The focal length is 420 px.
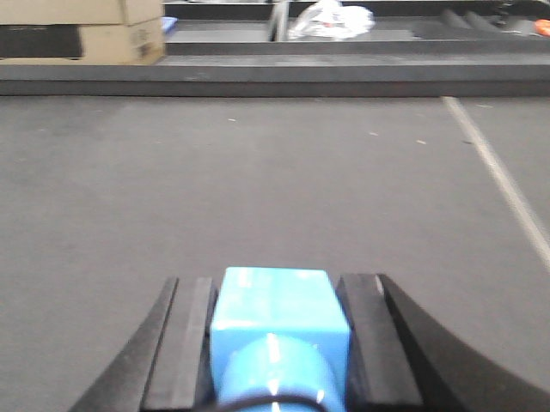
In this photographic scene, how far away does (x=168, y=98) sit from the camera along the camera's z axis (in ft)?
3.342

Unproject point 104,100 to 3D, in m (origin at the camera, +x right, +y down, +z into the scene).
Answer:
(-0.399, -0.216, 1.010)

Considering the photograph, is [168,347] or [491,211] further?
[491,211]

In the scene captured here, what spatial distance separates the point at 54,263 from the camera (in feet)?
1.955

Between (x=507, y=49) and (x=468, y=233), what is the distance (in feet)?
2.582

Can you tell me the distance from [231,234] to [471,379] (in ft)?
1.882

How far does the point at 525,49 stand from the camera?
46.18 inches

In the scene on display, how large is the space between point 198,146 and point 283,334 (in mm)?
774

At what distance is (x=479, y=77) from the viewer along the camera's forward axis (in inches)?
36.73

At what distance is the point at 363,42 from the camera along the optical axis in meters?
1.175

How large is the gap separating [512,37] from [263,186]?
100.3cm

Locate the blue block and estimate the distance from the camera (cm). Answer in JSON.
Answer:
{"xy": [277, 304], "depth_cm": 9.9}

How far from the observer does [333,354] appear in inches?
3.57

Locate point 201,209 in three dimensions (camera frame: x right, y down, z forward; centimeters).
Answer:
(-11.6, 2.9, 68.3)

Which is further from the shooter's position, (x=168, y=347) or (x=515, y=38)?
(x=515, y=38)

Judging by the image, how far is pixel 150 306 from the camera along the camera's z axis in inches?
20.87

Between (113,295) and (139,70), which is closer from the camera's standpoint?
(113,295)

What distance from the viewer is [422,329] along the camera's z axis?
0.089m
